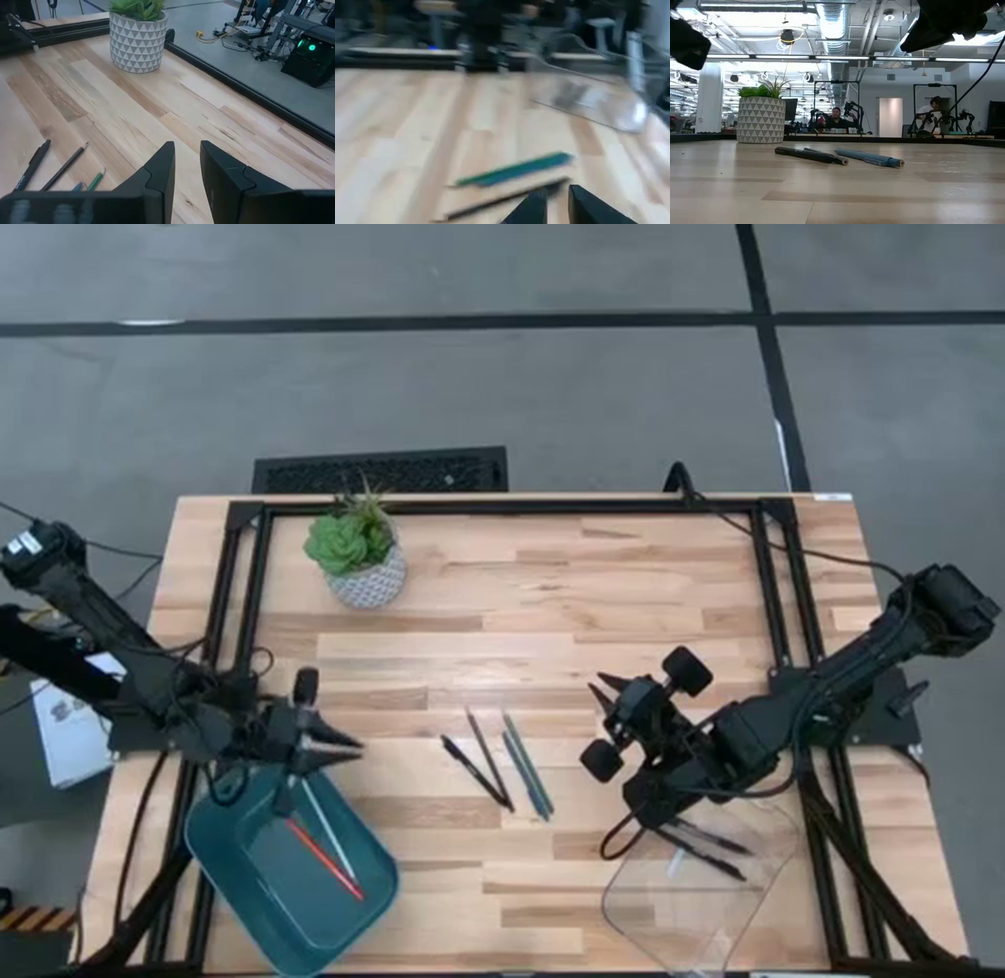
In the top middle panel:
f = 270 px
[INFO] the dark stick at (499, 199) distance along gripper axis: 0.19 m
[INFO] wrist cam up-down from the gripper axis to the dark stick at (499, 199): Down by 0.11 m
[INFO] the dark stick at (499, 199) L/R of the fingertips: Left
